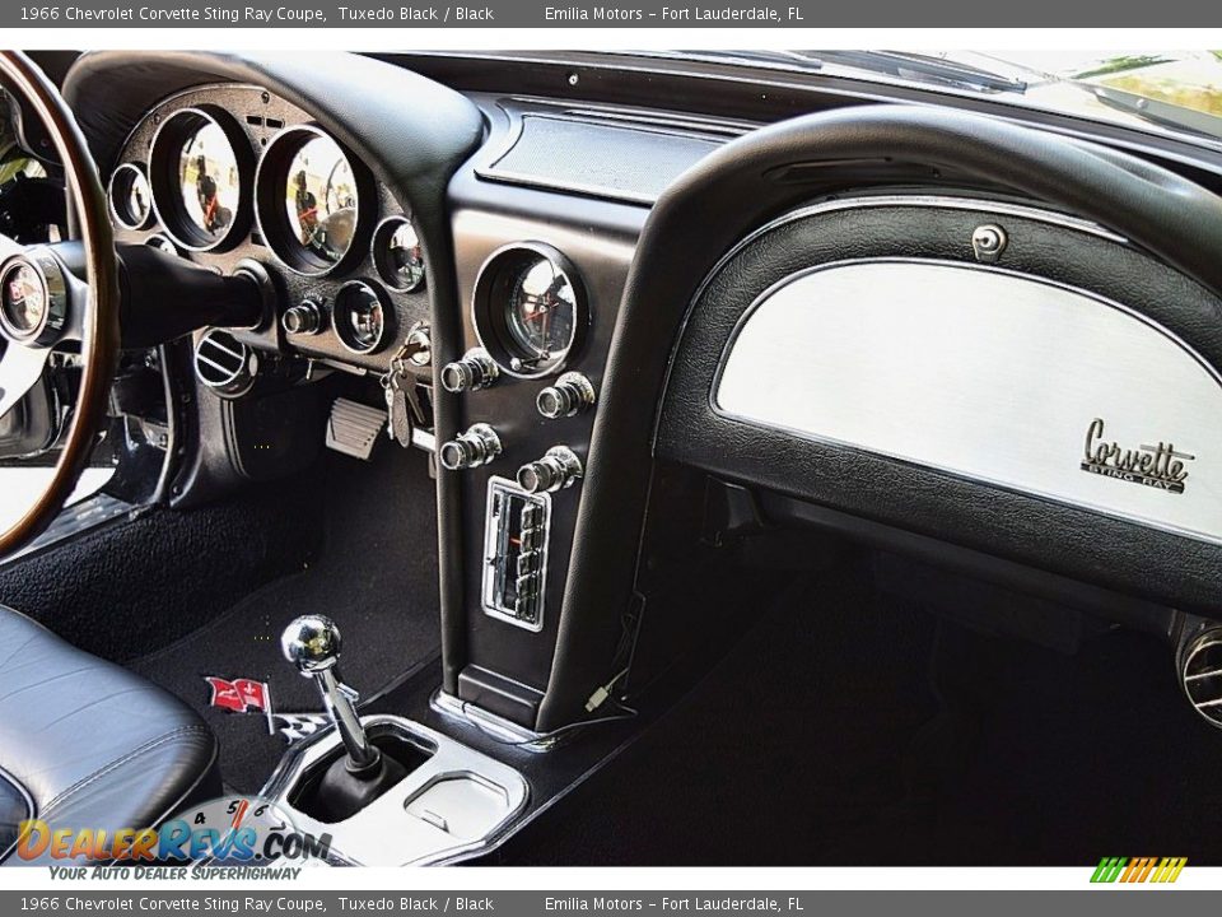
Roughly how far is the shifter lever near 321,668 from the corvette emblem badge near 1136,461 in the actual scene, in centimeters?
87.0cm
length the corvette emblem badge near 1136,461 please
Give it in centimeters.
9.3cm
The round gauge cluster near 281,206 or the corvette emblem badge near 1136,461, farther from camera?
the round gauge cluster
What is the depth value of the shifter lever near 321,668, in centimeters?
189.9cm
